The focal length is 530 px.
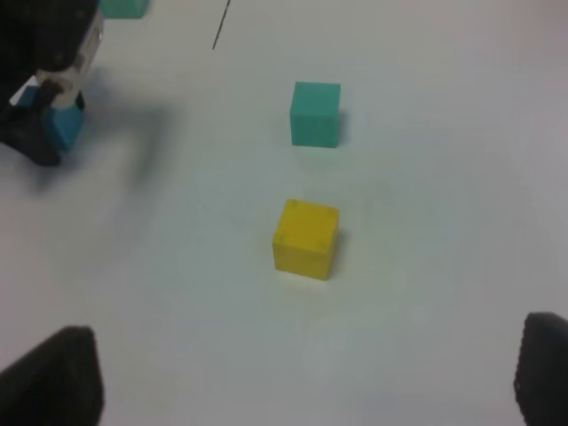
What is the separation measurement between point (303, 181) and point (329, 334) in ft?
0.477

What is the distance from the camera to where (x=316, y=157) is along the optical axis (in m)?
0.484

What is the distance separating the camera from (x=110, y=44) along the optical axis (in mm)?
605

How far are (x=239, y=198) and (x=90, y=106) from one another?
7.81 inches

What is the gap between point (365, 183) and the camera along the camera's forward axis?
46.2cm

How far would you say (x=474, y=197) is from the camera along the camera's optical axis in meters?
0.445

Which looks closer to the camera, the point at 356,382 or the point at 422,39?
the point at 356,382

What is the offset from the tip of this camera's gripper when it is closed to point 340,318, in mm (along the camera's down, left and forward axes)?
(42, -37, 265)

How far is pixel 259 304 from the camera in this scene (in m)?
0.395

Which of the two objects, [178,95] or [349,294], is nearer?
[349,294]

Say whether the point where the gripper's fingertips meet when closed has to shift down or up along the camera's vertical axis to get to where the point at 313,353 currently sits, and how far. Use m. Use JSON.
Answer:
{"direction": "down", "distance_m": 0.064}

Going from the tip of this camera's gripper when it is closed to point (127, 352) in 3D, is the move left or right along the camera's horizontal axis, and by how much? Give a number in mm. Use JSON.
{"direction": "left", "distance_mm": 113}

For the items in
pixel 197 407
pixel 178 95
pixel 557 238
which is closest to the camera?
pixel 197 407

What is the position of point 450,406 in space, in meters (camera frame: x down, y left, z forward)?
(0.120, -0.107, 0.342)

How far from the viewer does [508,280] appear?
39.6 cm

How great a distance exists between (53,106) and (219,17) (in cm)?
29.4

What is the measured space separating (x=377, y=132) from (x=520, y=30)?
0.225 metres

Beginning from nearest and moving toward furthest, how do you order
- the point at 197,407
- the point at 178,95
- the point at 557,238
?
1. the point at 197,407
2. the point at 557,238
3. the point at 178,95

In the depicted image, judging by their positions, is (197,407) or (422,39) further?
(422,39)

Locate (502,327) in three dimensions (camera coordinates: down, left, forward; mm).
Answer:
(77, -153, 374)

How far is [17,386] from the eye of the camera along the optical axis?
0.091 m

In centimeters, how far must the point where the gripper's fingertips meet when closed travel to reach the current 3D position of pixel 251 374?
25.6

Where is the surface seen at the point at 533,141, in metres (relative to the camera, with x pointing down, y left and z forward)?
(-0.067, -0.224, 0.480)

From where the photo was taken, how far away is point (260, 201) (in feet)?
1.496

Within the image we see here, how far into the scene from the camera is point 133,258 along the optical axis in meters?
0.426

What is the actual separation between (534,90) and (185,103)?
34.1 cm

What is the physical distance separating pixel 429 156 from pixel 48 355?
1.386 feet
